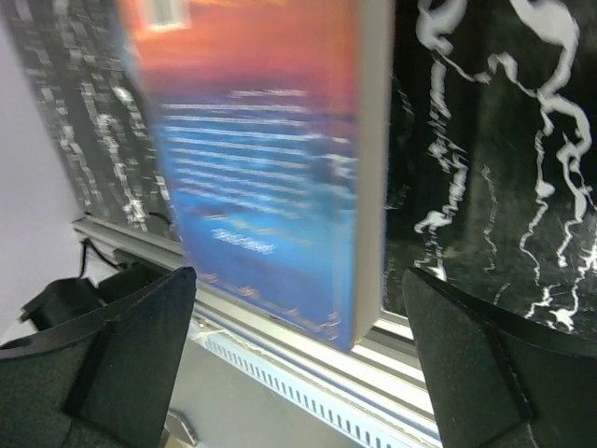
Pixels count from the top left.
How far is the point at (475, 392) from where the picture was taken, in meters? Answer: approx. 0.089 m
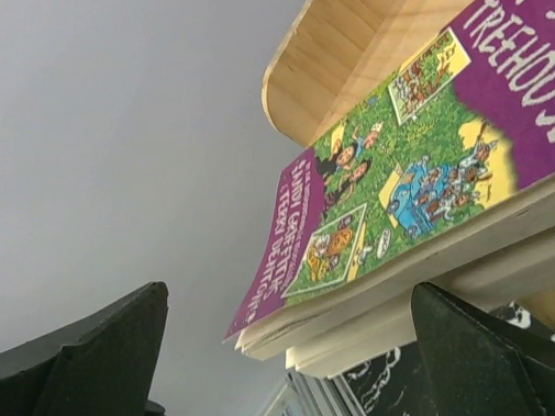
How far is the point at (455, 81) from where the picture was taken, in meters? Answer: approx. 0.165 m
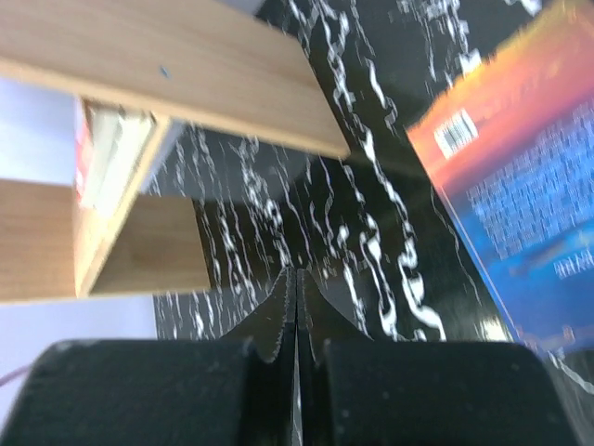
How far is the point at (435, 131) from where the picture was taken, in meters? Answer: approx. 0.305 m
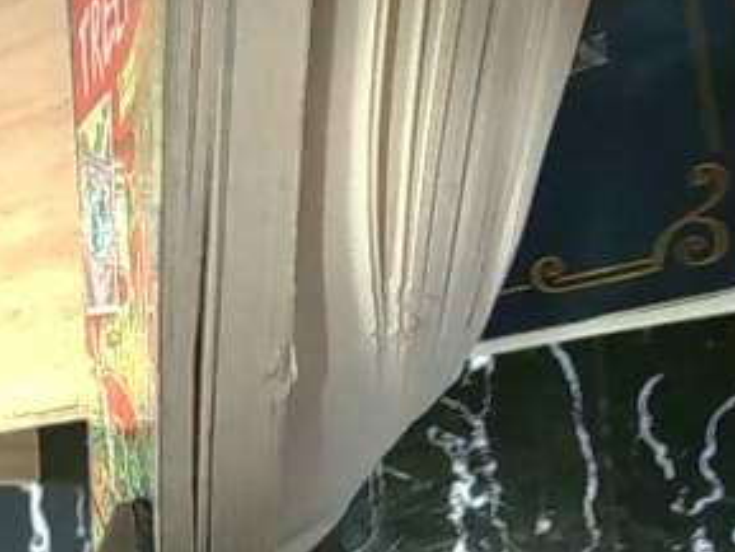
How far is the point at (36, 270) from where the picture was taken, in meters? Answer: approx. 0.259 m
